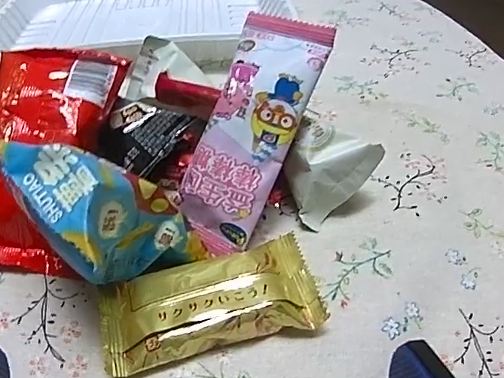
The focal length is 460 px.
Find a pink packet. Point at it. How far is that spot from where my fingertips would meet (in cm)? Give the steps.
Where the fingertips would meet: pixel (201, 341), depth ≈ 12.9 cm
Pink packet: pixel (248, 134), depth ≈ 20.5 cm
Forward = object depth - fingertip depth = 20.5 - 12.9 = 7.6 cm
Right of the fingertips ≈ 2.2 cm
Down from the fingertips ≈ -7.2 cm
Distance = √(forward² + right² + down²) = √(7.6² + 2.2² + (-7.2)²) = 10.7 cm
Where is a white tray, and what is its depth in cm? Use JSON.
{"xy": [181, 1], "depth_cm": 43.2}
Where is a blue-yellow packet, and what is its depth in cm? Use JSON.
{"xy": [106, 218], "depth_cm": 16.1}
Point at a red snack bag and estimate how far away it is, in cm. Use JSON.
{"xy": [52, 92], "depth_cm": 21.6}
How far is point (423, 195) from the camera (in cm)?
23.0
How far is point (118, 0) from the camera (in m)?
0.447
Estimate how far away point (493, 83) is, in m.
0.309
